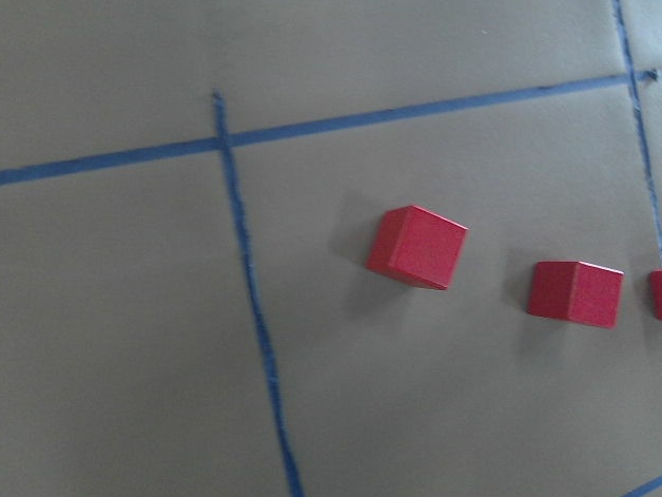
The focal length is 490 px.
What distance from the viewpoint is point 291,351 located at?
0.37 metres

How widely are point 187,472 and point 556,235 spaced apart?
14.19 inches

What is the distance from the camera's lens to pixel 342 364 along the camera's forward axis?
37.7cm

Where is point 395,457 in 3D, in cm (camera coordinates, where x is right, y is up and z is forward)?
(5.1, -16.5, 38.8)

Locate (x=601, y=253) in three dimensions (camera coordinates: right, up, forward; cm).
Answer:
(25.2, -0.5, 45.6)

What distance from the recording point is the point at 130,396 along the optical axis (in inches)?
13.08

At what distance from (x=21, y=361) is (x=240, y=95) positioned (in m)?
0.23

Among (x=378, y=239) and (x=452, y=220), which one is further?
(x=452, y=220)

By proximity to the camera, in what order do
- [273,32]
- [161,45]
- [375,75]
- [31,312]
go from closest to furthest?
[31,312]
[161,45]
[273,32]
[375,75]

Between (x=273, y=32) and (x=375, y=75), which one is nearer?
(x=273, y=32)

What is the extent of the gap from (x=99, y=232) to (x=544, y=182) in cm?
36.7

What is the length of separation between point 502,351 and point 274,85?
0.944 feet

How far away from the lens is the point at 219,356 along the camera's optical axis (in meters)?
0.35

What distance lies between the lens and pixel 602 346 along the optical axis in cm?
45.2

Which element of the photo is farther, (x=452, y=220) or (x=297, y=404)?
(x=452, y=220)

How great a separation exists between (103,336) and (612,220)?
44.7 cm

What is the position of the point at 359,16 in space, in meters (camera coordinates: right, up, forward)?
(0.023, 0.185, 0.393)

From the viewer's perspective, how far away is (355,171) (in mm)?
386

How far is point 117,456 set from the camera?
0.33m

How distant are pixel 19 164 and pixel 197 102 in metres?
0.12

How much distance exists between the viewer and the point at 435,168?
0.41m

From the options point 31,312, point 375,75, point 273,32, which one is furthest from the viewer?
point 375,75

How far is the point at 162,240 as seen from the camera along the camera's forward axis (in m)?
0.34
